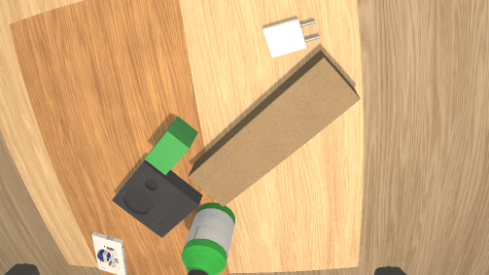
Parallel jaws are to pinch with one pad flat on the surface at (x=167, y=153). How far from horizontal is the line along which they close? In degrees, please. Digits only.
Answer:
90
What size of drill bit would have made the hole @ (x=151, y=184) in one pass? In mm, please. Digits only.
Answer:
22
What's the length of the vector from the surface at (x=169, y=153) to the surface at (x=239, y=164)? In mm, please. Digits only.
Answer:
92
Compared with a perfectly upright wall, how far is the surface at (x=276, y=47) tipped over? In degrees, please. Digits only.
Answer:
90
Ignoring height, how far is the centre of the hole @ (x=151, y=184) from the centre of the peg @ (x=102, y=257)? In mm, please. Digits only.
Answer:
237
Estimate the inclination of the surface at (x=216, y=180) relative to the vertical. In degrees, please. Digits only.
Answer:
90
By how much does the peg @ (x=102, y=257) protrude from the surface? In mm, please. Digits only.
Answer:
11
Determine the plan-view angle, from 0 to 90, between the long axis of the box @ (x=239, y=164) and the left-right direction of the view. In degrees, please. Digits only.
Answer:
46
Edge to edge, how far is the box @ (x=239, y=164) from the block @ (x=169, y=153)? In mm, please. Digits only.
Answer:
25
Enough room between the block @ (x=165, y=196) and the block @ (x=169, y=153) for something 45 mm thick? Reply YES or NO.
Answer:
NO.
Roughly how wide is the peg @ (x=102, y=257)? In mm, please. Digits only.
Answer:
25
